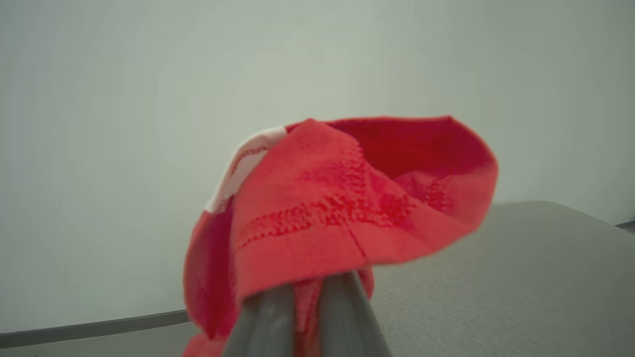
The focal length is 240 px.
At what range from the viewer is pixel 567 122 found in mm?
658

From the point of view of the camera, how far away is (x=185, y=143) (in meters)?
0.48

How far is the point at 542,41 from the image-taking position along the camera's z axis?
1.683ft

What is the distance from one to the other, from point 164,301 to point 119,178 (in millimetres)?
369

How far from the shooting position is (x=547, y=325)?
13.04 inches

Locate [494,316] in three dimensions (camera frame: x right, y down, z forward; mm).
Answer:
(256, 173, 340)

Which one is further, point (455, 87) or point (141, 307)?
point (141, 307)

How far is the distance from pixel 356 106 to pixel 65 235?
69.1 centimetres

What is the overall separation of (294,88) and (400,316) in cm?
42.9

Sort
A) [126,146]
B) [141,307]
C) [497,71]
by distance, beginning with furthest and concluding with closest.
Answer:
1. [141,307]
2. [497,71]
3. [126,146]

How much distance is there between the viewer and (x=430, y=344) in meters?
0.29

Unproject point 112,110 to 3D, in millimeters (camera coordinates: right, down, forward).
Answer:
(-367, -153, 422)

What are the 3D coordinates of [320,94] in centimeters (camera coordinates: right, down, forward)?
(0.5, -20.4, 48.5)

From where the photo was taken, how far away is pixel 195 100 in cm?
44.4

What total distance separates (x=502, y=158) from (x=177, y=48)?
0.80 meters

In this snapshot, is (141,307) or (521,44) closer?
(521,44)

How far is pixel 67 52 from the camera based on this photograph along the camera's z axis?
36.6 centimetres

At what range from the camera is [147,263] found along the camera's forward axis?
1.922ft

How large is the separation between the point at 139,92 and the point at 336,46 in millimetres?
362

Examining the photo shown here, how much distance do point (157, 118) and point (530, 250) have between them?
795mm

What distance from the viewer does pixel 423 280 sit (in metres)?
0.40

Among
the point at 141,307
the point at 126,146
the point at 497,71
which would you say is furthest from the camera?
the point at 141,307

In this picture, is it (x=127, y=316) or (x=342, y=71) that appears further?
(x=127, y=316)
